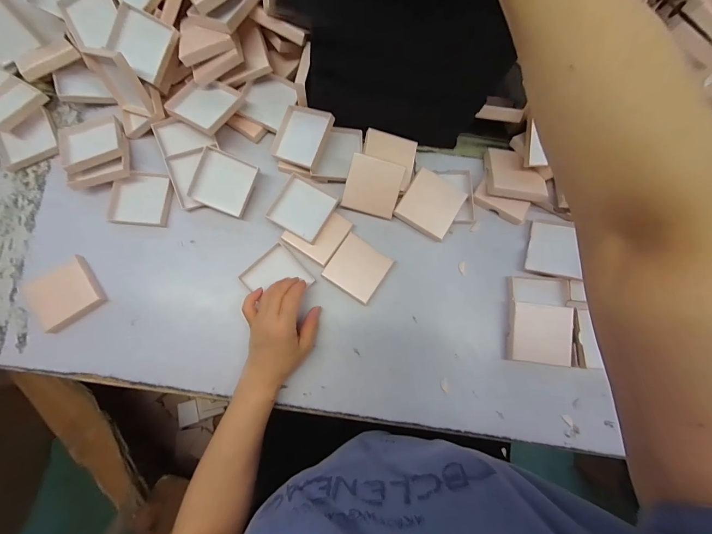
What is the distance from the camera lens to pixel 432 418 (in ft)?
1.316

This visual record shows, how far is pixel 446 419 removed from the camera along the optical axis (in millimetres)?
402

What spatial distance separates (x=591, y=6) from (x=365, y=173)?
0.292m

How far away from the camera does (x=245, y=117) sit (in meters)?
0.445

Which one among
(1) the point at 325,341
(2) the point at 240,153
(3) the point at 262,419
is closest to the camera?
(3) the point at 262,419

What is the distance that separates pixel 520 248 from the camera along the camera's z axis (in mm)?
442

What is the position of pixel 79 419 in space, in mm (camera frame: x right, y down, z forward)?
(-603, 334, 673)

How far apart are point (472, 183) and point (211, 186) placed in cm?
37.6

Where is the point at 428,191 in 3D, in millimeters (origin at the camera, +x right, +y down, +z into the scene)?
(102, -106, 435)

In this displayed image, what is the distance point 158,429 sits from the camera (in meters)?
0.988

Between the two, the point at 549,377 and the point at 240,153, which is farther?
the point at 240,153

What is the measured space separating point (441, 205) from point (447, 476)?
0.323 m

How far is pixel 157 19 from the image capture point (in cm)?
39.8

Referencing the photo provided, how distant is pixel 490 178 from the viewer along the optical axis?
44.4cm

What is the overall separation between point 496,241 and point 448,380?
20.6cm

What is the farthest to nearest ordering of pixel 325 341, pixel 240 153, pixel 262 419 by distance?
pixel 240 153
pixel 325 341
pixel 262 419

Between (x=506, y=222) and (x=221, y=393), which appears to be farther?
(x=506, y=222)

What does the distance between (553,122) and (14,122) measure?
0.668 m

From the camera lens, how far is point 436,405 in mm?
405

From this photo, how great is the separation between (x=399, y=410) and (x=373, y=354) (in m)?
0.077

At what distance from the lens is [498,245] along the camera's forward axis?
443mm

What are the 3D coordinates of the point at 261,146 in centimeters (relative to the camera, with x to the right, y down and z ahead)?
(-14.2, -18.2, 46.5)

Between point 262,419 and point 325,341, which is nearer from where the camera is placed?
point 262,419
